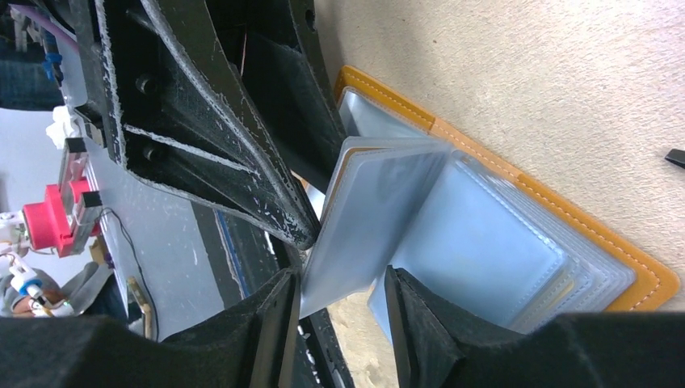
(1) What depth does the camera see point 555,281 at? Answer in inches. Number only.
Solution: 4.3
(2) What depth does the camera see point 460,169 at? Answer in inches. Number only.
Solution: 5.3
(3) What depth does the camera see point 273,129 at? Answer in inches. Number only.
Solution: 6.5
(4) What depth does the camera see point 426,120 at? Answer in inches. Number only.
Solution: 6.2
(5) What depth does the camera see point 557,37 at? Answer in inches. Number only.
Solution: 4.7
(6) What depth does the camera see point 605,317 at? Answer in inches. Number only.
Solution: 1.4
